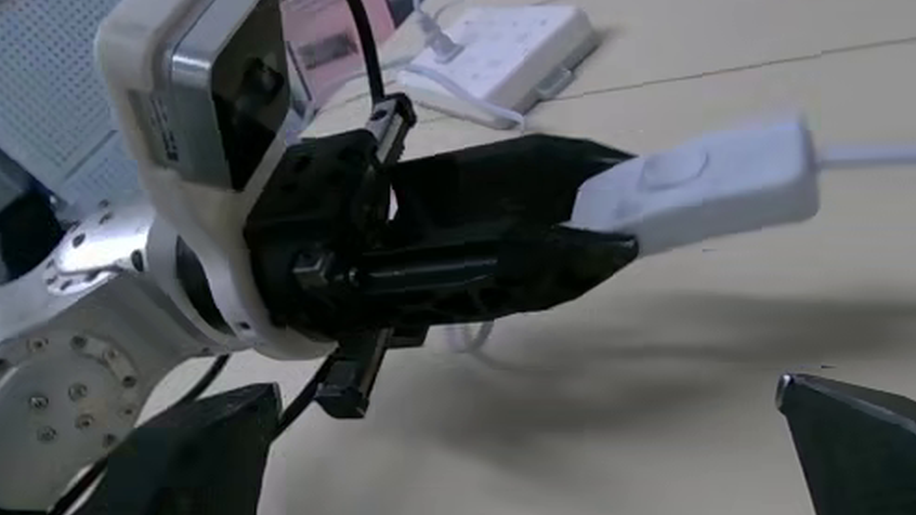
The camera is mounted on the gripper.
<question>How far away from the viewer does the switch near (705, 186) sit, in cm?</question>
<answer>Depth: 16.4cm.</answer>
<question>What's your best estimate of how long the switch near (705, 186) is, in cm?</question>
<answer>Roughly 5.6cm.</answer>
